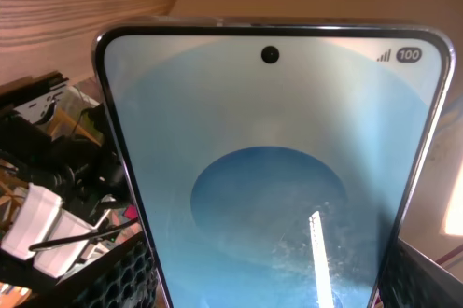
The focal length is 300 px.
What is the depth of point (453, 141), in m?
1.878
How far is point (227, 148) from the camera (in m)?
0.071
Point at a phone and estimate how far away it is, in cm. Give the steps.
Location: (273, 116)
Endpoints: (124, 164), (421, 164)
Span in the image = 421 − 124 = 297 px
Actual span ≈ 7.2 cm
Distance from the camera = focal length × actual span ÷ span in the image = 300 × 7.2 ÷ 297 = 7.3 cm
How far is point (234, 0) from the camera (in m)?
0.803
